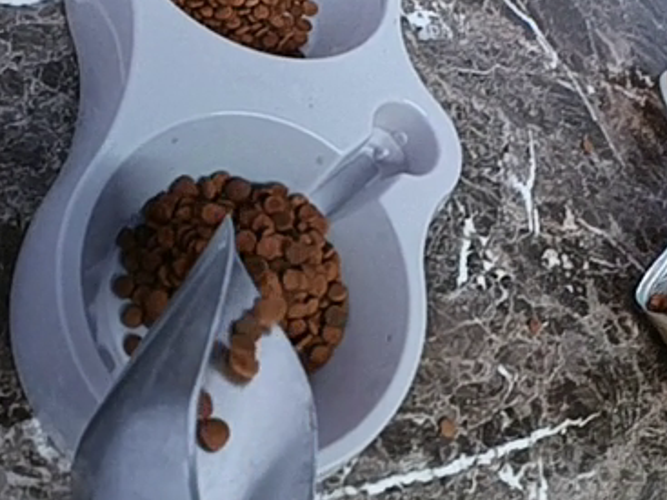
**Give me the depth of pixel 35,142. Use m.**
0.231 m

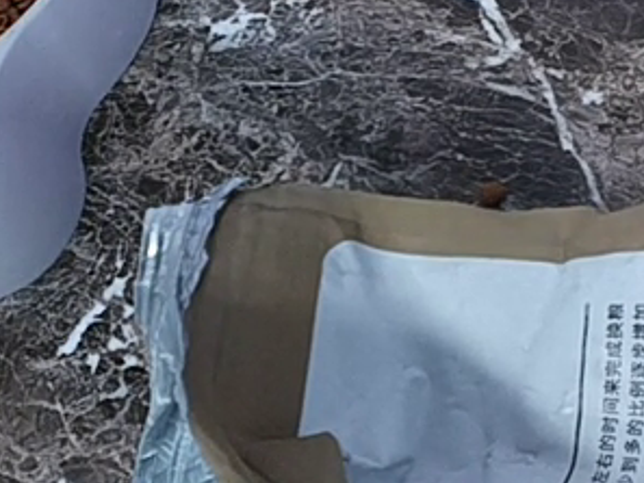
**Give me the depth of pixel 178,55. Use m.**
0.326 m

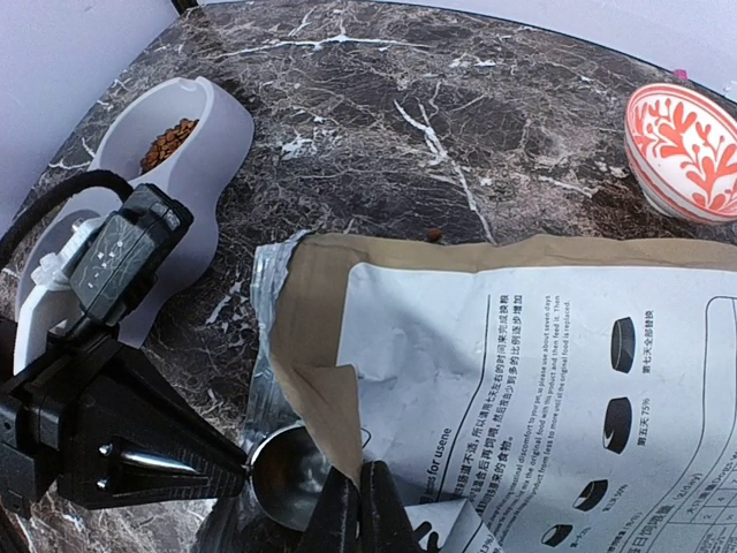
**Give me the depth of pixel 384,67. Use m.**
0.340 m

